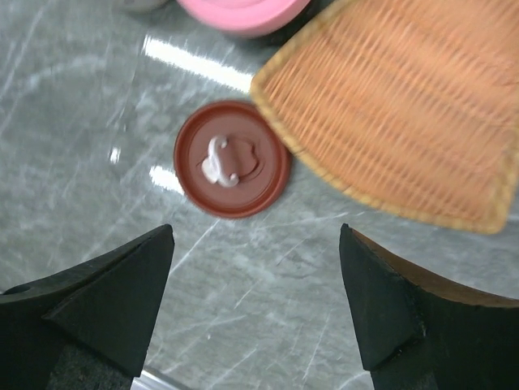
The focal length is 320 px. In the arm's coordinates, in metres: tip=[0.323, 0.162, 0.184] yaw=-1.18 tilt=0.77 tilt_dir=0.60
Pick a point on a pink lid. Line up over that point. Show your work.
Pink lid: pixel (246, 18)
Spot straight below the gripper: (295, 190)
Gap right in the picture ~ -0.028 m
Gap up in the picture ~ 0.133 m
Picture right, in the arm's axes = (cos(yaw), sin(yaw)) = (cos(-1.18), sin(-1.18)) = (0.381, -0.925)
Picture up, in the arm's axes = (-sin(yaw), cos(yaw)) = (0.925, 0.381)
Move = gap right * picture right + gap up * picture up = -0.028 * (0.381, -0.925) + 0.133 * (0.925, 0.381) = (0.112, 0.077) m
New position = tip + move = (0.323, 0.162) + (0.112, 0.077) = (0.435, 0.239) m
Length of the move = sqrt(0.112**2 + 0.077**2) = 0.136 m
Lined up before moving (within 0.02 m)? 0.136 >= 0.02, so no
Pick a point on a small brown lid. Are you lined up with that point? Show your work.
Small brown lid: pixel (231, 160)
Spot straight below the gripper: (295, 190)
Gap right in the picture ~ -0.059 m
Gap up in the picture ~ 0.030 m
Picture right, in the arm's axes = (cos(yaw), sin(yaw)) = (cos(-1.18), sin(-1.18)) = (0.381, -0.925)
Picture up, in the arm's axes = (-sin(yaw), cos(yaw)) = (0.925, 0.381)
Move = gap right * picture right + gap up * picture up = -0.059 * (0.381, -0.925) + 0.030 * (0.925, 0.381) = (0.005, 0.066) m
New position = tip + move = (0.323, 0.162) + (0.005, 0.066) = (0.328, 0.228) m
Length of the move = sqrt(0.005**2 + 0.066**2) = 0.066 m
Lined up (within 0.02 m)? 0.066 >= 0.02, so no
